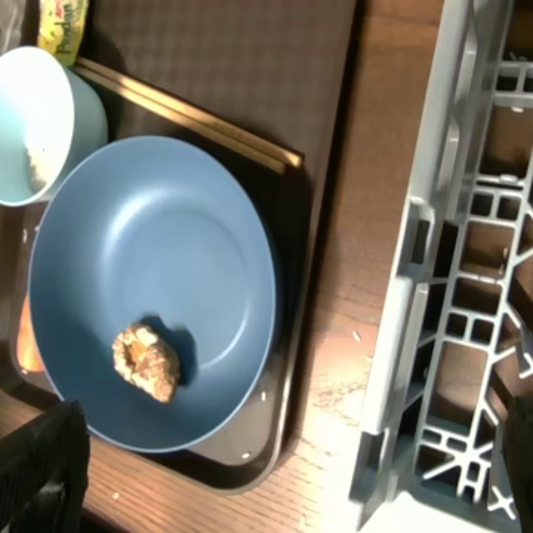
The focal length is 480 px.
Operator: How far ahead of the fingertips is the light-blue cup at <36, 104>, measured along the gripper's pointing direction in centimetres? Answer in JSON.
Robot: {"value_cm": 34.5}
Operator: The light-blue cup at <36, 104>, left or right of the fingertips, and how much in centimetres? Answer in JSON. Use signs: + is right.
Robot: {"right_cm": -22.4}
Operator: Measure how far the light-blue cup at <36, 104> sits above or below the gripper's centerline in the wrist view. In centimetres, please. Answer in JSON. Positive means up.
Robot: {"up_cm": 2.7}
